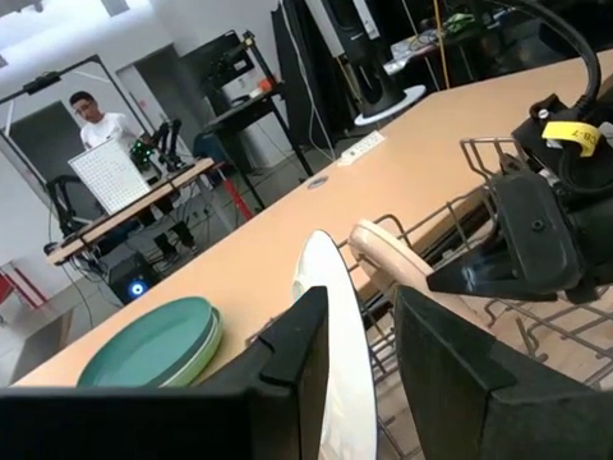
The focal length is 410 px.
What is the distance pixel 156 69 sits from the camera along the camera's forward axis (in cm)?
453.6

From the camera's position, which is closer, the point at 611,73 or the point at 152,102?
the point at 611,73

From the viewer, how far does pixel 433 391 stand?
74mm

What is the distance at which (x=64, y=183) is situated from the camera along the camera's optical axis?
2.99m

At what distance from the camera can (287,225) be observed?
1.11 meters

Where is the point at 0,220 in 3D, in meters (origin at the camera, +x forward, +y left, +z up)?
(4.565, 3.366, 0.105)

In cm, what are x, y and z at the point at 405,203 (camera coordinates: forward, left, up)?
(85.2, -20.5, 5.4)

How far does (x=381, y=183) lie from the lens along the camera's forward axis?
1.03m

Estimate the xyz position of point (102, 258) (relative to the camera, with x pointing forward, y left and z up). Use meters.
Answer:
(3.114, 1.528, -0.216)

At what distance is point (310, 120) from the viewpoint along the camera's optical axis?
11.970 ft

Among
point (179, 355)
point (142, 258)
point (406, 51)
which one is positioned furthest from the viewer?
point (142, 258)

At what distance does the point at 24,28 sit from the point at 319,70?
3.10 m

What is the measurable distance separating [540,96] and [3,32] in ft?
16.58

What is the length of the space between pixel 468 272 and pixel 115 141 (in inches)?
117.07

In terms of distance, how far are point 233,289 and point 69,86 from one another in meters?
3.32

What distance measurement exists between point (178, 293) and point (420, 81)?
197.7cm

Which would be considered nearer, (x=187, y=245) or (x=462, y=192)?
(x=462, y=192)

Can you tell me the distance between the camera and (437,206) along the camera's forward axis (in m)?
0.78

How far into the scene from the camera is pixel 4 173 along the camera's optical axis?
4472 mm

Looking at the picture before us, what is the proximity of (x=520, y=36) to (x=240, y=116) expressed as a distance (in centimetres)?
194.4

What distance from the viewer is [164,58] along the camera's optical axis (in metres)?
4.52

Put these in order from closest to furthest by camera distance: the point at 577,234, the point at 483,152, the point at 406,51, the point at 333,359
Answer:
the point at 577,234 → the point at 333,359 → the point at 483,152 → the point at 406,51

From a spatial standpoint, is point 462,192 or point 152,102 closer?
point 462,192
